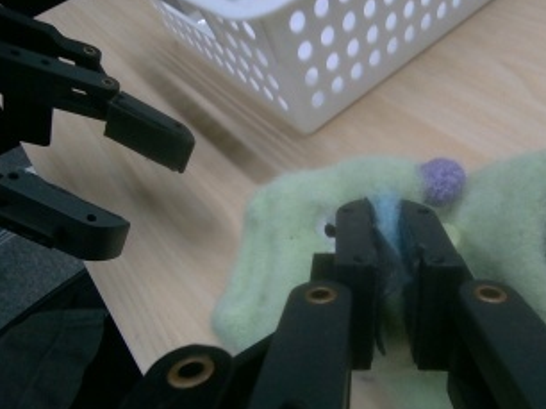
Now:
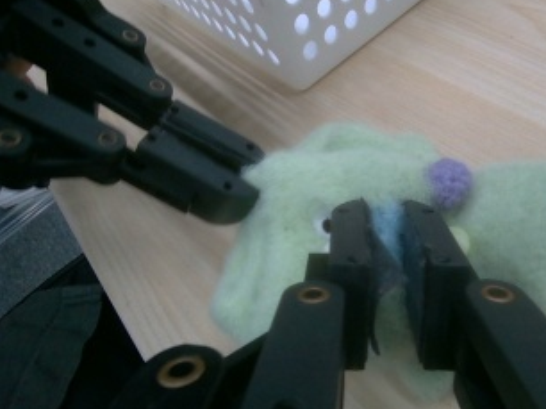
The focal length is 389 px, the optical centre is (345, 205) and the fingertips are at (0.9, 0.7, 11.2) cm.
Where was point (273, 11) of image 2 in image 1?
[286, 64]
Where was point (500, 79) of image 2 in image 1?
[493, 134]
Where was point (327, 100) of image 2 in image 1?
[332, 144]
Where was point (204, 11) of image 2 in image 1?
[217, 54]
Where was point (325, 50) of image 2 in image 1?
[332, 98]
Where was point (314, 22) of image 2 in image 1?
[323, 73]
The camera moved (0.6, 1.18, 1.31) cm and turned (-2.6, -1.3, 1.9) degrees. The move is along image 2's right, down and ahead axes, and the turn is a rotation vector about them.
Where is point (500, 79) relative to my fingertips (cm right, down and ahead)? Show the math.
Match in image 1: (493, 134)
Lens distortion: small
Corrected for the turn = (493, 134) rotated by (2.6, 1.3, -1.9) degrees = (502, 110)
Disparity in y = 110 - 79 = 31 px
Pixels from centre = 110 - 205 = -95 px
Depth = (focal length · move down - pixels from centre · move ahead) / disparity = (389 · 1.18 - (-95) · 1.31) / 31 = (459.02 - (-124.45)) / 31 = 583.47 / 31 = 18.8 cm
Right of the camera = (x - centre x) · depth / focal length = (500 - 345) · 18.8 / 389 = 7.5 cm
Down from the camera = (y - centre y) · depth / focal length = (79 - 205) · 18.8 / 389 = -6.1 cm
Offset = (right, down, depth) - fingertips = (7.5, -6.1, 18.8) - (0.9, 0.7, 11.2) = (6.6, -6.8, 7.6) cm
Is that point where the fingertips would close? no
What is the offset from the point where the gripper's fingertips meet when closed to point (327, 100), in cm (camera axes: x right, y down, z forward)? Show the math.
Match in image 1: (332, 144)
Lens distortion: small
Corrected for the turn = (332, 144) rotated by (2.6, 1.3, -1.9) degrees = (338, 126)
Disparity in y = 126 - 100 = 26 px
Pixels from centre = 126 - 205 = -79 px
Depth = (focal length · move down - pixels from centre · move ahead) / disparity = (389 · 1.18 - (-79) · 1.31) / 26 = (459.02 - (-103.49)) / 26 = 562.51 / 26 = 21.6 cm
Right of the camera = (x - centre x) · depth / focal length = (327 - 345) · 21.6 / 389 = -1.0 cm
Down from the camera = (y - centre y) · depth / focal length = (100 - 205) · 21.6 / 389 = -5.8 cm
Offset = (right, down, depth) - fingertips = (-1.0, -5.8, 21.6) - (0.9, 0.7, 11.2) = (-1.9, -6.5, 10.4) cm
Is that point where the fingertips would close? no
